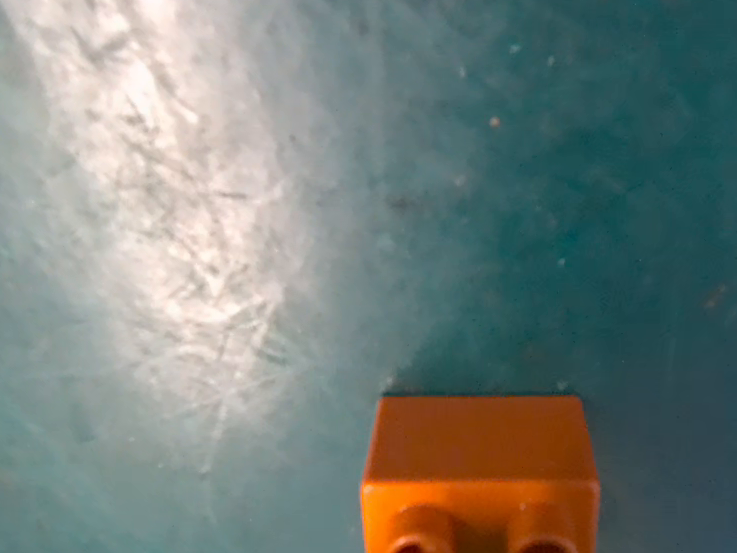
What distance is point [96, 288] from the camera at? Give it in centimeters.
Approximately 10.1 centimeters.
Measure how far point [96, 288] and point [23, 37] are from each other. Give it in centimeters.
Approximately 3.1 centimeters.
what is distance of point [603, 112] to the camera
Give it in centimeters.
Approximately 8.3 centimeters.
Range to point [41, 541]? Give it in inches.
Approximately 4.8 inches.
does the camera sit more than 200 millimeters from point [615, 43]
No.
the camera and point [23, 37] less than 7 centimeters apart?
No.
